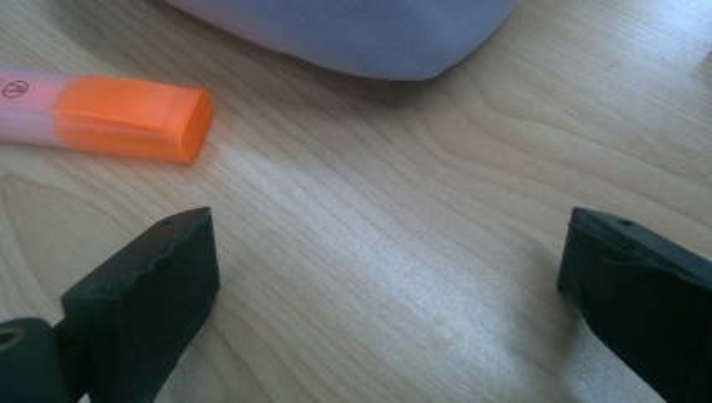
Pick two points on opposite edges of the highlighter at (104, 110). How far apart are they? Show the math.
Physical span ≈ 2.3 cm
Opposite edges: (100, 151), (108, 78)
Span in pixels = sqrt((108 - 100)^2 + (151 - 78)^2) = 73 px
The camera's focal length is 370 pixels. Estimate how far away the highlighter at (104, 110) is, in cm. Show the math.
Distance from the camera = focal length * physical span / span in pixels = 370 * 2.3 / 73 = 11.7 cm
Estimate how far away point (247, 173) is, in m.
0.113
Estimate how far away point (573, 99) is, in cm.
12.6
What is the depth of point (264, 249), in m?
0.102
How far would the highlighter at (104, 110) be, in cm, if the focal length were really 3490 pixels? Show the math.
Distance from the camera = focal length * physical span / span in pixels = 3490 * 2.3 / 73 = 110.0 cm
